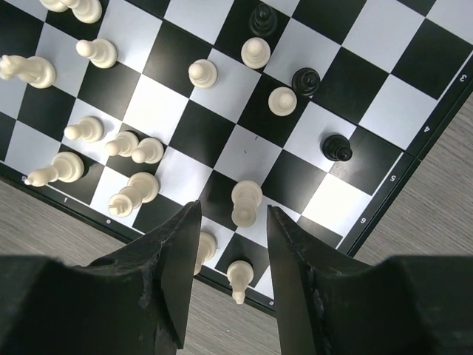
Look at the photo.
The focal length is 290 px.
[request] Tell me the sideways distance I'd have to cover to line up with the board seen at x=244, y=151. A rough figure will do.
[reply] 7 millimeters right.
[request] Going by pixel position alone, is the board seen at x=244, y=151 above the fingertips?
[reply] Yes.
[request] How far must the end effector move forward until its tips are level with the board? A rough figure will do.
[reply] 42 millimeters.
